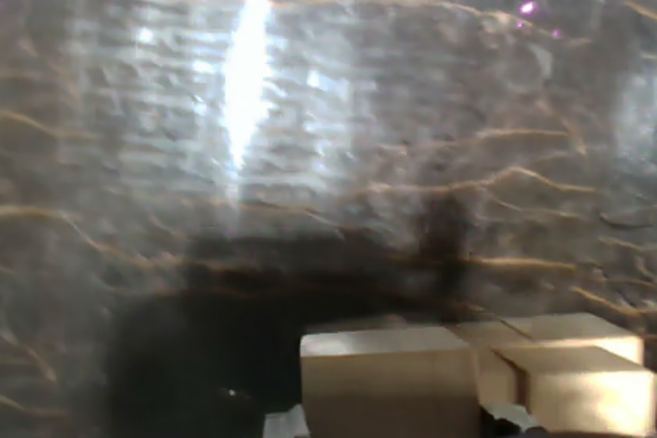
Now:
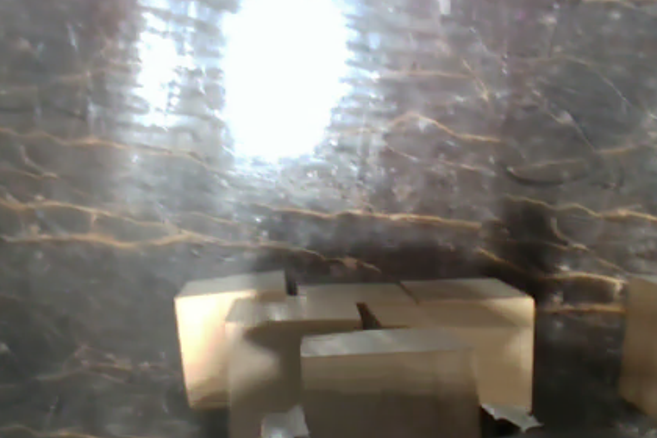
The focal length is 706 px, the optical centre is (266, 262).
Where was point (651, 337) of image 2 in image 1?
out of view
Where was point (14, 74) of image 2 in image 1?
[143, 140]
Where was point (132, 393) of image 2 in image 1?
[254, 432]
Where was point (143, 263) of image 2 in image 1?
[264, 312]
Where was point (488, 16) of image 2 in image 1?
[585, 77]
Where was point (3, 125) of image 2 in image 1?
[133, 188]
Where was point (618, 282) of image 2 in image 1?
out of view
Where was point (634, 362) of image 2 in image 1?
out of view
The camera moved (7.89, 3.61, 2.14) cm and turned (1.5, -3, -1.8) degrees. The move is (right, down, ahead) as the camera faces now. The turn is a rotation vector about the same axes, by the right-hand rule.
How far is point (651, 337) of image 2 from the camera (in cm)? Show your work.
Match in image 1: out of view, so can't triangulate
Depth by eye ≈ 32.7 cm
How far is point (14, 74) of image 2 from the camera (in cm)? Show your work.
Match in image 1: (143, 140)
Lens distortion: small
With the camera's turn undone = (143, 140) rotated by (-1.5, 3, 1.8) degrees = (185, 157)
Parallax in x = 185 - 14 = 171 px
Pixels from centre = 185 - 266 = -81 px
Depth = (focal length · move right - pixels from centre · move ahead) / parallax = (706 · 7.89 - (-81) · 2.14) / 171 = (5570.34 - (-173.34)) / 171 = 5743.68 / 171 = 33.6 cm
